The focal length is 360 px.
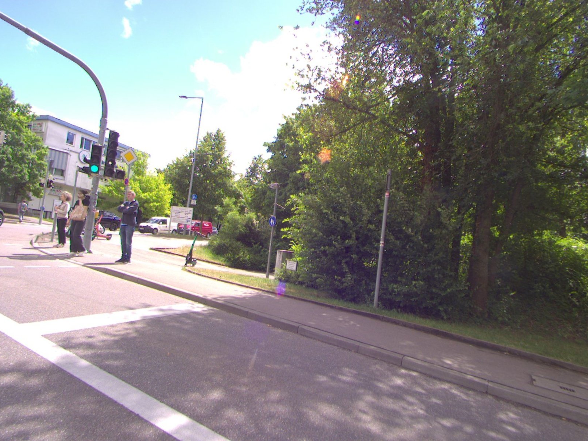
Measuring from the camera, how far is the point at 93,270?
8.42 m

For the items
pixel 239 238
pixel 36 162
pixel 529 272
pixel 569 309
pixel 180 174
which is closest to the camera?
pixel 569 309

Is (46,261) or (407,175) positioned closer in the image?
(46,261)

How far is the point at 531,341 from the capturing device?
7320 mm

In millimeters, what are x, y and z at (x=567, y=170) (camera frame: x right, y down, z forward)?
(6685, -1170, 9018)

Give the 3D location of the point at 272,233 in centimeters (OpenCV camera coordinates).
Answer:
(-147, 84, 2466)

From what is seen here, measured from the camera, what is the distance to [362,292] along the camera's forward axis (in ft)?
28.3

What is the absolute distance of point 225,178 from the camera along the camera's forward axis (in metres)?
28.0

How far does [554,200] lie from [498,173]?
348 centimetres

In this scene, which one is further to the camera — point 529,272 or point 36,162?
point 36,162

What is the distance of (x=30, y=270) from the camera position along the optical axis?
293 inches

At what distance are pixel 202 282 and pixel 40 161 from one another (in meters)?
33.9

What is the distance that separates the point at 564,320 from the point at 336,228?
643 centimetres

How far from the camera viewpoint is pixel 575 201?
9945 millimetres

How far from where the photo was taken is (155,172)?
157ft

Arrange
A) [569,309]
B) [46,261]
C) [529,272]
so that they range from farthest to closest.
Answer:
1. [529,272]
2. [569,309]
3. [46,261]

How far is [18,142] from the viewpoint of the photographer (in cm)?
3189

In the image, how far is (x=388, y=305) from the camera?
28.7 ft

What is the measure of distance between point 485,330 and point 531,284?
14.0ft

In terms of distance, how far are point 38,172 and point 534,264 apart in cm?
3870

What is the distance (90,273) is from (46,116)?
130 feet

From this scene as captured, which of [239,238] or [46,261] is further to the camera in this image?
[239,238]

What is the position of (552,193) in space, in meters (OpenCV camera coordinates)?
(7.22, -0.72, 10.27)
